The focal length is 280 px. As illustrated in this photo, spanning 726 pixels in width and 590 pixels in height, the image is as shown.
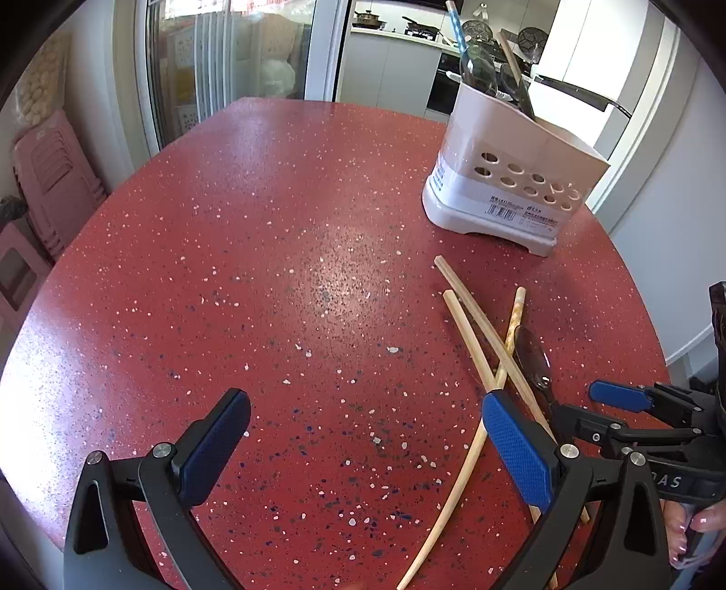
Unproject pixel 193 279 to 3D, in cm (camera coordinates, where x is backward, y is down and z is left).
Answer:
(-18.1, -2.3, 13.0)

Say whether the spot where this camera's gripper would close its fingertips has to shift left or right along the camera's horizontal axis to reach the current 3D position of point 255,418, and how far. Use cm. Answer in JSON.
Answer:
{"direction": "left", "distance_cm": 6.1}

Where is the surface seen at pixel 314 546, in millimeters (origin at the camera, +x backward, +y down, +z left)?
(-104, 121, 26)

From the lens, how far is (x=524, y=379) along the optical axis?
0.16 metres

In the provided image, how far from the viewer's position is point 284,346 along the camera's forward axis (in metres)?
0.17

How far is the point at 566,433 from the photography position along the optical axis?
0.14m

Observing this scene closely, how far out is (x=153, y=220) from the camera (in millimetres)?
211

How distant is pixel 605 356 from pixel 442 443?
0.21 meters

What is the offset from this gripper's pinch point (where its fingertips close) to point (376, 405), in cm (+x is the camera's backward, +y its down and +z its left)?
(-2.4, 2.0, -0.6)

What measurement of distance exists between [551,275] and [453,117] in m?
0.19

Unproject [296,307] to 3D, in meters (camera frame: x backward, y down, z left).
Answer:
(-0.183, -0.001, 0.046)

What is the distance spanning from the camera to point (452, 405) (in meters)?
0.16

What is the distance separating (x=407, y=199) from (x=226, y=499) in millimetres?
299

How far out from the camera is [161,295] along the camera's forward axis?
169 millimetres

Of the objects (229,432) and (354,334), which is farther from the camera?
(354,334)

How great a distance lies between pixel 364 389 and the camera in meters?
0.16

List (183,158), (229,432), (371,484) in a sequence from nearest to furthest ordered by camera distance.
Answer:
(229,432)
(371,484)
(183,158)

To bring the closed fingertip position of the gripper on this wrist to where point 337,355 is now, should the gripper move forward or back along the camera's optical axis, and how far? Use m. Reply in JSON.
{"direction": "forward", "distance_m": 0.038}

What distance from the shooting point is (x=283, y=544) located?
101 mm

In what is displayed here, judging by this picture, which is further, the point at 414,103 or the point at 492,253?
the point at 414,103

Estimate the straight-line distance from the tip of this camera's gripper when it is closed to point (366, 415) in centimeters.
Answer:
3.2

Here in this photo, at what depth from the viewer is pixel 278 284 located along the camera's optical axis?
0.627 feet

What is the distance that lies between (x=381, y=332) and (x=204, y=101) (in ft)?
2.82

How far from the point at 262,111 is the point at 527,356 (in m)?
0.57

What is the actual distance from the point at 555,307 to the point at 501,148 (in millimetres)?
155

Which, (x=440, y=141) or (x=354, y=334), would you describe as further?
(x=440, y=141)

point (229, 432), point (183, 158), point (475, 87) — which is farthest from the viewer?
point (183, 158)
